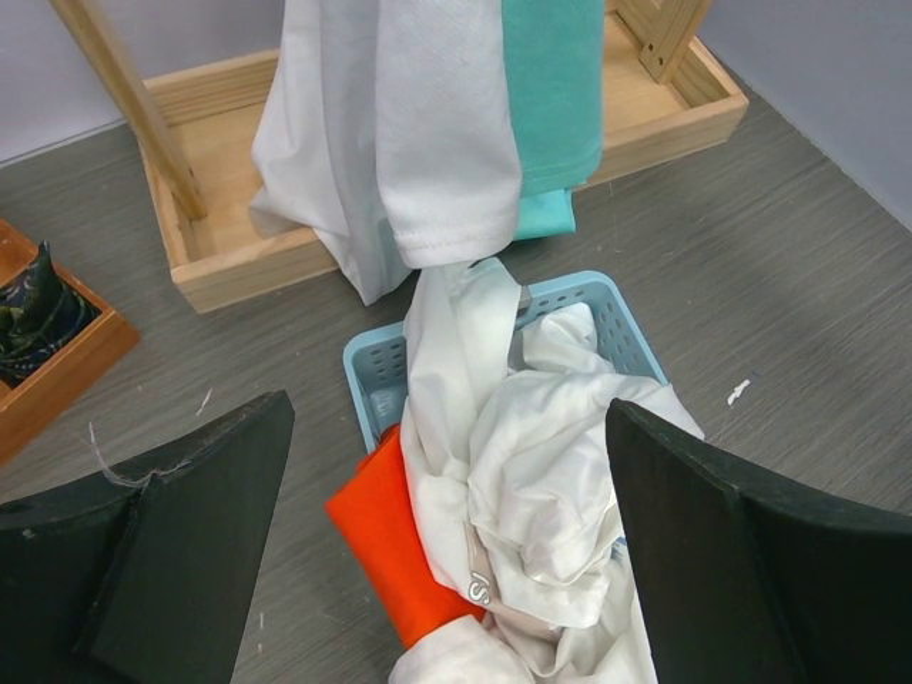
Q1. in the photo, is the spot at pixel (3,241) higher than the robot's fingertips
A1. yes

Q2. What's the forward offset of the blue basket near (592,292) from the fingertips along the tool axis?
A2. 0.224 m

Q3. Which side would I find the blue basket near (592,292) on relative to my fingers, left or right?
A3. right

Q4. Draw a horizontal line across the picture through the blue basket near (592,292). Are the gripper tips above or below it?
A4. below

